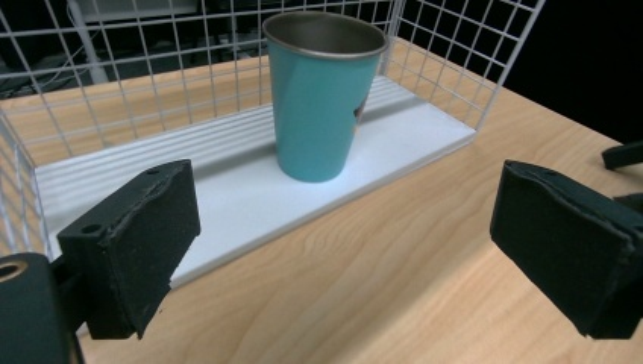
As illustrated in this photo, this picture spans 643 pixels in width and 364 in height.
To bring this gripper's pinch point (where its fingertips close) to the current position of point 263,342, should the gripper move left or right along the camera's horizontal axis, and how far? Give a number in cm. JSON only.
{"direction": "left", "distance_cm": 4.4}

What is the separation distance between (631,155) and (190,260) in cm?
44.8

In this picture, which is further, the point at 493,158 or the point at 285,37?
the point at 493,158

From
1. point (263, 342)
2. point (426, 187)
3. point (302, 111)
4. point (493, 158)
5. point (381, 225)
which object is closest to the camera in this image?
point (263, 342)

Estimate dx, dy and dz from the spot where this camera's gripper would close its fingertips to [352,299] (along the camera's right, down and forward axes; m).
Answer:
(0.011, 0.072, 0.105)

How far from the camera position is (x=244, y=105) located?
38.2 cm

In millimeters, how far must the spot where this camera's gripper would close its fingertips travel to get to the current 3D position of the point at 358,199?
179

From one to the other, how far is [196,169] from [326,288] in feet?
0.480

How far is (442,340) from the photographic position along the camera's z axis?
0.204 metres

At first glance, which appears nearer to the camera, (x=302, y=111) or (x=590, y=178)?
(x=302, y=111)

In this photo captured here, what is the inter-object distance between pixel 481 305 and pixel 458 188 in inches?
4.81

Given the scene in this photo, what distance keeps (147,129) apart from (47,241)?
0.147m

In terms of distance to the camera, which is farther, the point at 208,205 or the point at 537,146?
the point at 537,146

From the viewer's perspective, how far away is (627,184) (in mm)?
357

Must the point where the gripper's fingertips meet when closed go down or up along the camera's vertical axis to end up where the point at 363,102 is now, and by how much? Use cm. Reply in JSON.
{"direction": "up", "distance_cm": 6.3}

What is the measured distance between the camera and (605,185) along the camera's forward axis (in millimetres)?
351

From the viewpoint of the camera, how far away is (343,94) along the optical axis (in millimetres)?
215

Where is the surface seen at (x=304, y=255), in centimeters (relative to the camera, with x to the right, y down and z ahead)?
(-1.2, 5.4, 24.0)

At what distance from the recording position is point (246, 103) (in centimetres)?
38.4

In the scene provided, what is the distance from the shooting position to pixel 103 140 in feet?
0.916

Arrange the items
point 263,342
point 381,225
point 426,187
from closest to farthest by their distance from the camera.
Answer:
point 263,342 < point 381,225 < point 426,187

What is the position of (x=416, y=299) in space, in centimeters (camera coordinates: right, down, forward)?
(6.6, 8.1, 22.3)

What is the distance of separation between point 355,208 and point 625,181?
32.0cm

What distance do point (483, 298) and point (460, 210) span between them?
8.7 cm

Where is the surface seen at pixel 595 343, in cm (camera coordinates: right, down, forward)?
(18.1, 10.7, 21.5)

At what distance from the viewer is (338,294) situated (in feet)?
0.719

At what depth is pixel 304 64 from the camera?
0.200 metres
